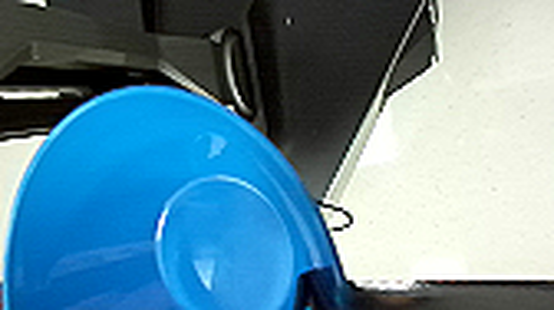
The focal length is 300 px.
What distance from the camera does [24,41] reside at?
19.2cm

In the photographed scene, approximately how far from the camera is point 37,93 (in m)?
0.234

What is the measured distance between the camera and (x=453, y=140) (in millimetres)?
651

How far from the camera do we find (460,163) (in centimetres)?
65.6

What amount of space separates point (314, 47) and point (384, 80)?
0.331 feet

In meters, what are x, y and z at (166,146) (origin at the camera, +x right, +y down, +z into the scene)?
(-0.063, -0.005, 0.170)

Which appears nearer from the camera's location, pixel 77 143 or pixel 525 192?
pixel 77 143

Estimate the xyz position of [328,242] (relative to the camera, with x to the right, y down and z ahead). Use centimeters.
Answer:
(1.8, 3.0, 10.1)

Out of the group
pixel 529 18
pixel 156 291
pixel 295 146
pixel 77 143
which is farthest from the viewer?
pixel 529 18

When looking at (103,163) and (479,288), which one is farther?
(103,163)

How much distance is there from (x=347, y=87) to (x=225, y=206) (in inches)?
10.81

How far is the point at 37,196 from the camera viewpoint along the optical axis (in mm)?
152

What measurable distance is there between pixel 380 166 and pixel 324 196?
1.156 feet

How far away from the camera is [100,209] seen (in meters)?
0.174

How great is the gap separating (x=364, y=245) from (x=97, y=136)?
0.710 meters

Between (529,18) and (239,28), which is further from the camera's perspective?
(529,18)

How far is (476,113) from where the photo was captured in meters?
0.629

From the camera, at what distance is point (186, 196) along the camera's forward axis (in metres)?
0.186

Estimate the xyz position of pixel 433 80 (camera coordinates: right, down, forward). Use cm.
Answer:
(33.8, -16.0, 64.0)

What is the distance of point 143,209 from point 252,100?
0.778 feet

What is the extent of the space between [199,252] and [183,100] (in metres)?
0.098

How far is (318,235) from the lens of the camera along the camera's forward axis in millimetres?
101

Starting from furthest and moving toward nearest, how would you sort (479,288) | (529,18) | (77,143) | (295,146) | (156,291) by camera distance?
(529,18) → (295,146) → (156,291) → (77,143) → (479,288)
